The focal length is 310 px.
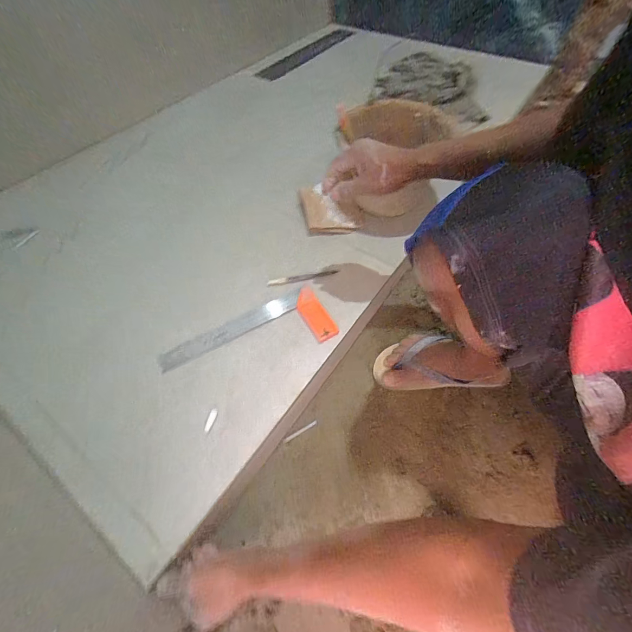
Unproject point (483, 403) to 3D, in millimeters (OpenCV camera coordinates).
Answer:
(315, 165, 584)

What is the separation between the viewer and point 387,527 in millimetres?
332

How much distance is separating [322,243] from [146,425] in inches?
18.90

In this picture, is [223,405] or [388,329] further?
[388,329]

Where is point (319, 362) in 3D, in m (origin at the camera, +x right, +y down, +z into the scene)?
(0.006, 0.082, 0.542)

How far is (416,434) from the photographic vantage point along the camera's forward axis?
570 mm

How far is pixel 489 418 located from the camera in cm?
57.4

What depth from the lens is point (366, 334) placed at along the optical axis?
2.182 ft

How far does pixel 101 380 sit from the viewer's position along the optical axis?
52.4cm

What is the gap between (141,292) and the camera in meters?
0.560

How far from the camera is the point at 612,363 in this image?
0.709 feet

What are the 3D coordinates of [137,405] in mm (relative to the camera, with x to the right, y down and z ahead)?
(-294, 147, 511)

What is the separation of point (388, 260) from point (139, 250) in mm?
484

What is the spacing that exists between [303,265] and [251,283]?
0.376ft

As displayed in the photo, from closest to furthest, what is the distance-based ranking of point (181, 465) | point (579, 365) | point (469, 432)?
1. point (579, 365)
2. point (181, 465)
3. point (469, 432)

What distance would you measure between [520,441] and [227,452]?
1.644ft

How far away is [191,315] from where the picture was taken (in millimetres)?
585

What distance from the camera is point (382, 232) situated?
0.709 meters

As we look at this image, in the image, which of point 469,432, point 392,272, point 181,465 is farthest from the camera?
point 392,272

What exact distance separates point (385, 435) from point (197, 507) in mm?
325

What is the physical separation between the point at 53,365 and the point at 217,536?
0.387m

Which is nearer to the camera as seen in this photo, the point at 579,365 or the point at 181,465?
the point at 579,365

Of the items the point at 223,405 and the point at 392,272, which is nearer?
the point at 223,405
